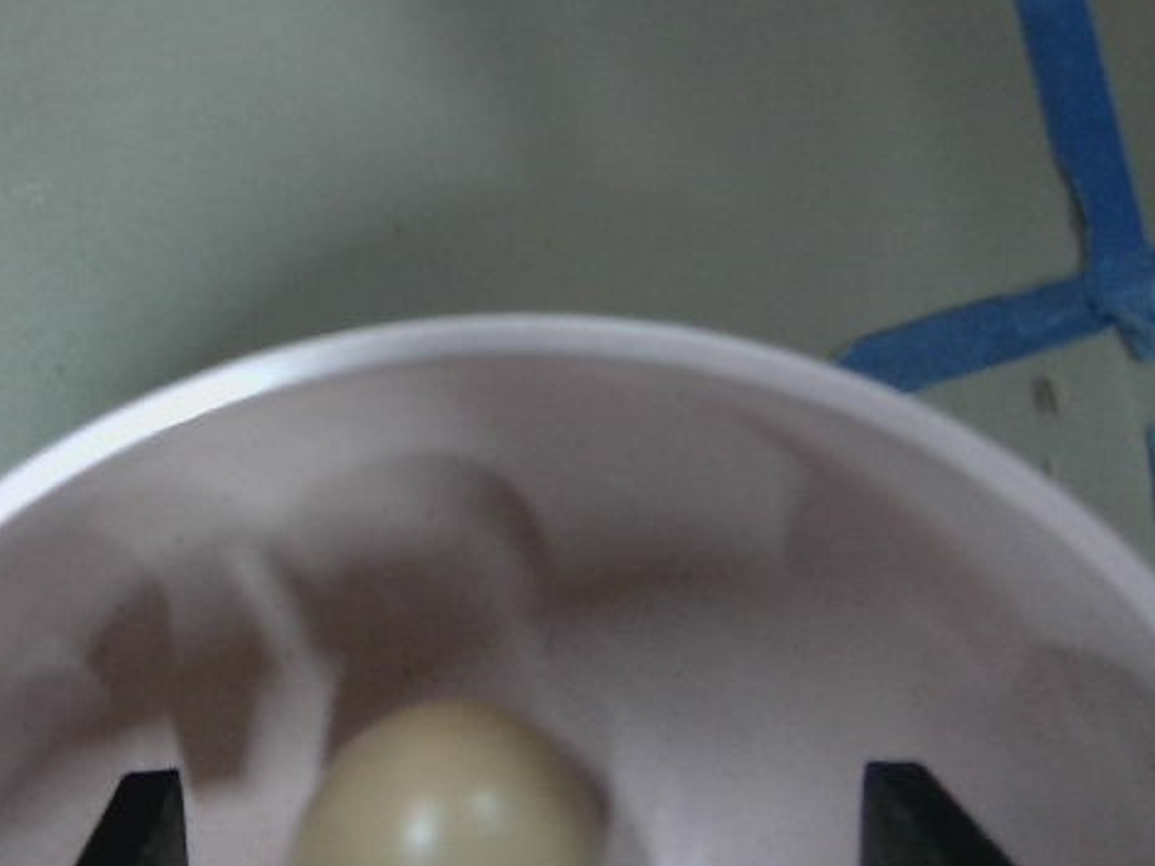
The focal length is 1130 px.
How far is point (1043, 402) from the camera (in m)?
0.17
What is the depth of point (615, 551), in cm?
16.0
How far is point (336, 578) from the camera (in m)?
0.15
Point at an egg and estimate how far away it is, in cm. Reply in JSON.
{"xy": [444, 845], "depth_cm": 14.2}
